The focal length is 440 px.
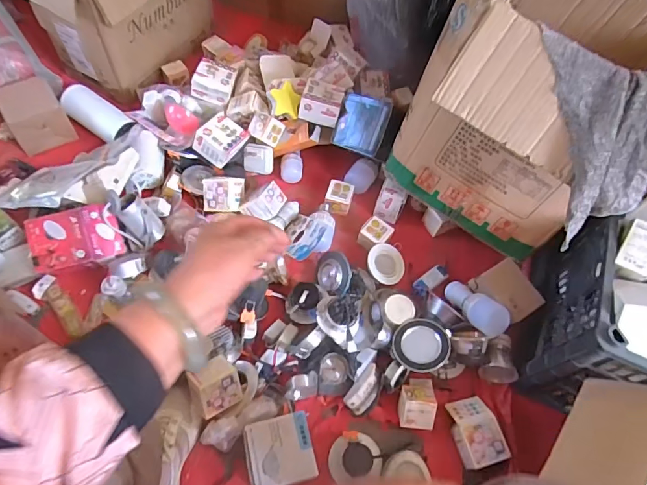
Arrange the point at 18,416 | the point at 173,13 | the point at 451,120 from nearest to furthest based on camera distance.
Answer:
the point at 18,416, the point at 451,120, the point at 173,13

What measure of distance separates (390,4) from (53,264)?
88.3 centimetres

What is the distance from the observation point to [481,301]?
0.800 m

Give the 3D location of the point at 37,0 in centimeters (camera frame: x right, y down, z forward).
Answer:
(-58.2, -49.3, 90.2)

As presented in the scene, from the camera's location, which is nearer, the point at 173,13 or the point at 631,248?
the point at 631,248

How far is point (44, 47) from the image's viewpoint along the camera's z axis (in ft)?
3.750

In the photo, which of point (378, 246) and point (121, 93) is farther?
point (121, 93)

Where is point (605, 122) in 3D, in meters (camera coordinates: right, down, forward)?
(0.359, -0.152, 0.564)

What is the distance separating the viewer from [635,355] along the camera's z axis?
585 mm

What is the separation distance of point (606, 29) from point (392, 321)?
78.2cm

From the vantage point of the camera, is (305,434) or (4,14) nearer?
(305,434)

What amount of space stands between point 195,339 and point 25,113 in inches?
35.80

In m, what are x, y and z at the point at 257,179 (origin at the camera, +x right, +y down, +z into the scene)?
(-0.150, -0.143, 1.013)

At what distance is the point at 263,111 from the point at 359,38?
1.173 ft

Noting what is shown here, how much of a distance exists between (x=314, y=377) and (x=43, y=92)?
32.60 inches

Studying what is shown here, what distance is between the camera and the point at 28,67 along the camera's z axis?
98.7cm

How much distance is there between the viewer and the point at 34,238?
81.1 centimetres

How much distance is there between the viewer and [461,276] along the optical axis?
94.9 centimetres

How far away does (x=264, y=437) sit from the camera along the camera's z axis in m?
0.685

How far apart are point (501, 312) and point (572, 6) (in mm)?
690

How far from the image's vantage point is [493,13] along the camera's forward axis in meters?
0.588

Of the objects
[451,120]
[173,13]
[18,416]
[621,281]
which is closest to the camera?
[18,416]

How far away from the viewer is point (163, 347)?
0.302 m
